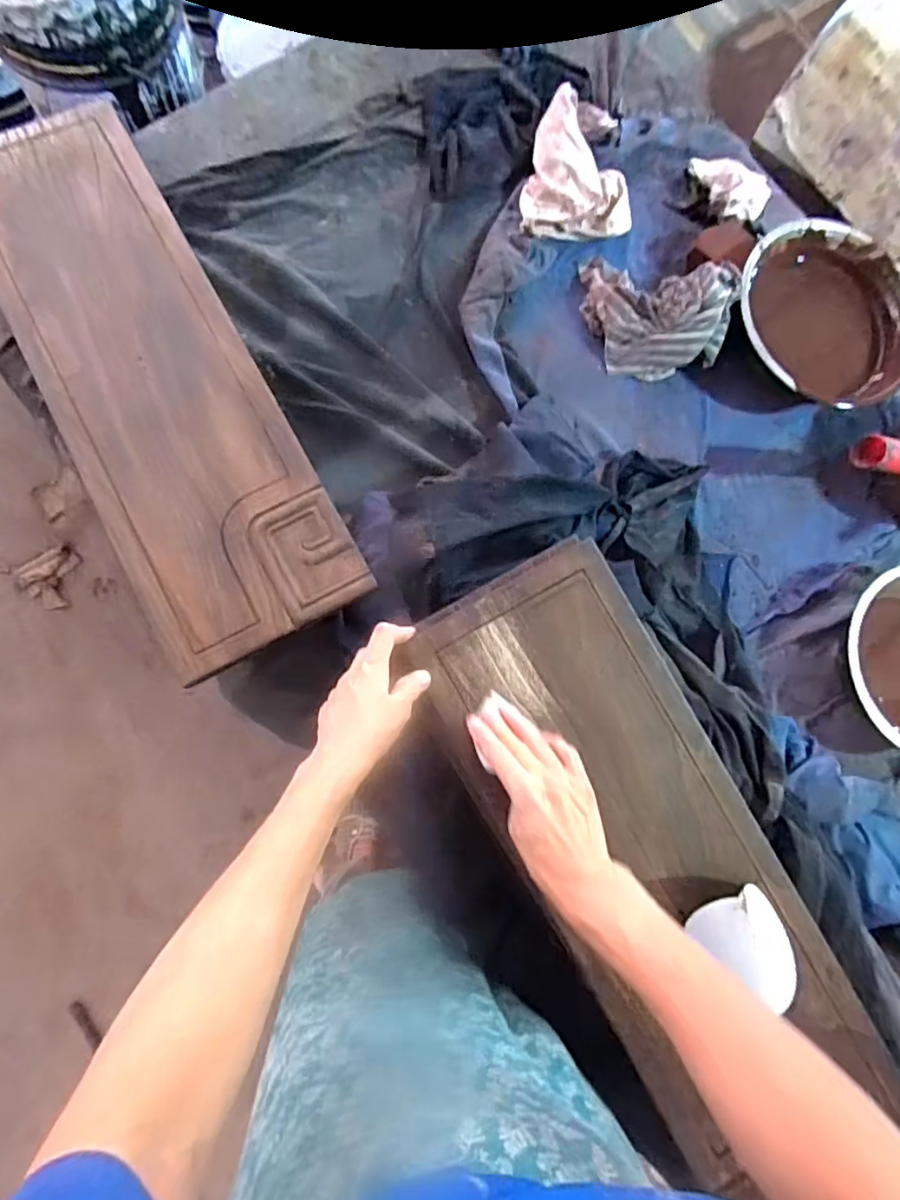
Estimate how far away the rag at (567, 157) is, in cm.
73.8
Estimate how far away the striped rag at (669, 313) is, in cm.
71.7
